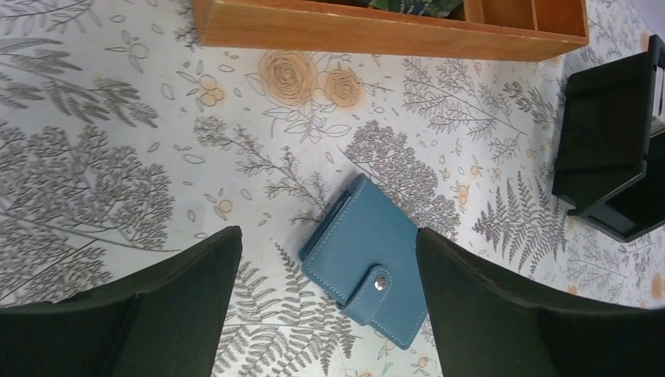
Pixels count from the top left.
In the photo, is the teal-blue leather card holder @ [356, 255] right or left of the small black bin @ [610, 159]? Left.
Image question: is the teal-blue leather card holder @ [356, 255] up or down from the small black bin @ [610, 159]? Down.
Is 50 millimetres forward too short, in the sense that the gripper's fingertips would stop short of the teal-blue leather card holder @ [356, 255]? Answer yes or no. No.
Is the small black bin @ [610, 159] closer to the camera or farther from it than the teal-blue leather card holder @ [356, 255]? Farther.
